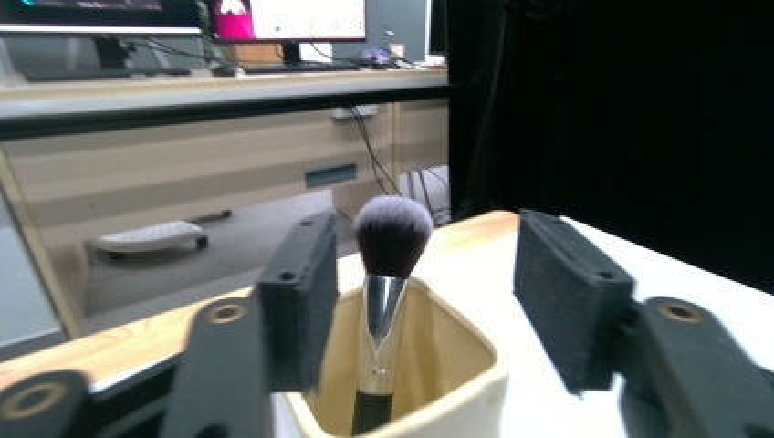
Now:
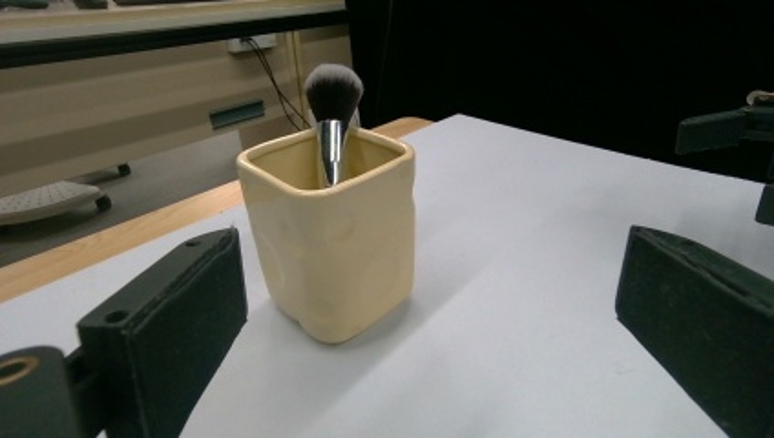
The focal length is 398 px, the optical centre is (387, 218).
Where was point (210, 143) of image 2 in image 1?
[304, 197]
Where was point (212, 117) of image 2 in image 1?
[307, 176]
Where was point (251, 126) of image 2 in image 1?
[342, 187]
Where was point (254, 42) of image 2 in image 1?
[356, 110]
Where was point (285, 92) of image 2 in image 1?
[379, 157]
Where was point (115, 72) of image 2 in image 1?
[230, 130]
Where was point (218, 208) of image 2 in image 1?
hidden
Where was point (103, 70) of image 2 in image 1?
[220, 128]
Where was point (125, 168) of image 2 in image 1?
[225, 212]
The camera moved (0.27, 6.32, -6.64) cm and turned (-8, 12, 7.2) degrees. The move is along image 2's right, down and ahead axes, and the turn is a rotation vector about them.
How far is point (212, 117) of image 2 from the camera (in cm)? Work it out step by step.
Match in image 1: (307, 176)
Lens distortion: small
Corrected for the turn = (307, 176) rotated by (8, -12, -7.2) degrees = (203, 131)
Parallax in y = 131 - 117 = 14 px
Pixels from centre = 131 - 218 = -87 px
Depth = (focal length × move down - pixels from centre × move ahead) / parallax = (398 × 6.32 - (-87) × (-6.64)) / 14 = (2515.36 - 577.68) / 14 = 1937.68 / 14 = 138.4 cm
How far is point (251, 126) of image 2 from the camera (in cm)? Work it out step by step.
Match in image 1: (342, 187)
Lens distortion: small
Corrected for the turn = (342, 187) rotated by (8, -12, -7.2) degrees = (245, 139)
Parallax in y = 139 - 126 = 13 px
Pixels from centre = 139 - 218 = -79 px
Depth = (focal length × move down - pixels from centre × move ahead) / parallax = (398 × 6.32 - (-79) × (-6.64)) / 13 = (2515.36 - 524.56) / 13 = 1990.8 / 13 = 153.1 cm
